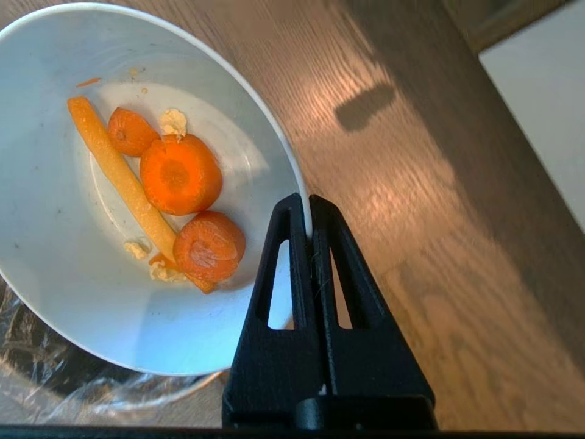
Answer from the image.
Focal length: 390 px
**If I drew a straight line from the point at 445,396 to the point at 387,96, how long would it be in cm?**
42.5 centimeters

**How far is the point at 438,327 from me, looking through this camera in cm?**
55.2 centimeters

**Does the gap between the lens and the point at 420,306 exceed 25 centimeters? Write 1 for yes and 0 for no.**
1

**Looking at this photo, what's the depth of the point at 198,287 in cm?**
16.1 centimeters

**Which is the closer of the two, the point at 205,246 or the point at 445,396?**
the point at 205,246

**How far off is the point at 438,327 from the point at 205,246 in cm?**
48.7 centimeters

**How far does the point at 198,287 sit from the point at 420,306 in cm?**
45.2 centimeters

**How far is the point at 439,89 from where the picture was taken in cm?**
51.4 centimeters

